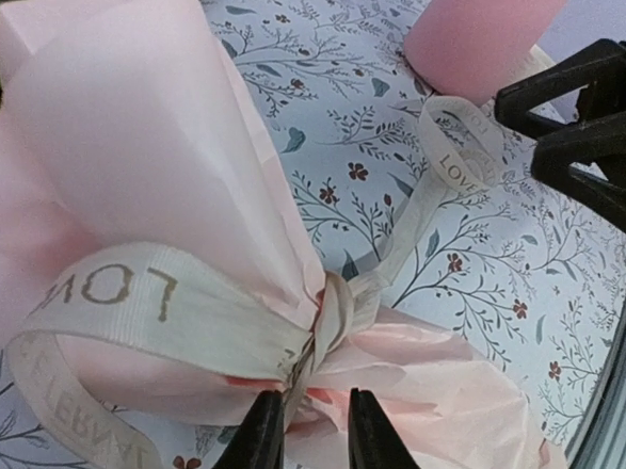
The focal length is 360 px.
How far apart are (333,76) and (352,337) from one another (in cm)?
25.0

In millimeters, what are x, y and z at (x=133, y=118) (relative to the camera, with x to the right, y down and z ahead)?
(-41, -26, 73)

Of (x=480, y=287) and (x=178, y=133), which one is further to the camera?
(x=480, y=287)

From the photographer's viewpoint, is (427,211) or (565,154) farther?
(427,211)

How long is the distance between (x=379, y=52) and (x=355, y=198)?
0.216m

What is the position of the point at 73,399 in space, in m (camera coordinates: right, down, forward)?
(-0.074, 0.052, 0.088)

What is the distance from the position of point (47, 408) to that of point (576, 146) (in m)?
0.188

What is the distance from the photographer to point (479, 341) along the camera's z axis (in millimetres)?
222

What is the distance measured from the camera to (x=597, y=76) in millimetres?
118

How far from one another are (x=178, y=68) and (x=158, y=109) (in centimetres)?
1.1

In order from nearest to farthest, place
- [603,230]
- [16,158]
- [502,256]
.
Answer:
1. [16,158]
2. [502,256]
3. [603,230]

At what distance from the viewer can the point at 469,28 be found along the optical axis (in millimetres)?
291

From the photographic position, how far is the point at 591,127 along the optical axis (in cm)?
10.0

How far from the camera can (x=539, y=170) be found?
113 mm

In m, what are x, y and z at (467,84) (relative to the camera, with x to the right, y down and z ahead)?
(0.164, -0.157, 0.338)

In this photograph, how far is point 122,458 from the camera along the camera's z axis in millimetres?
97

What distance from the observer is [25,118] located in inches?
2.70

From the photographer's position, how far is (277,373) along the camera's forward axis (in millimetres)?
101

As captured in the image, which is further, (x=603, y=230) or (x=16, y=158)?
(x=603, y=230)

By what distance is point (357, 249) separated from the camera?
0.222 meters

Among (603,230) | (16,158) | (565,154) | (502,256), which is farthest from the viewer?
(603,230)

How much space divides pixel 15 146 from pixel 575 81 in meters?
0.206

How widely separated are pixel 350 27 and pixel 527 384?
0.396 m
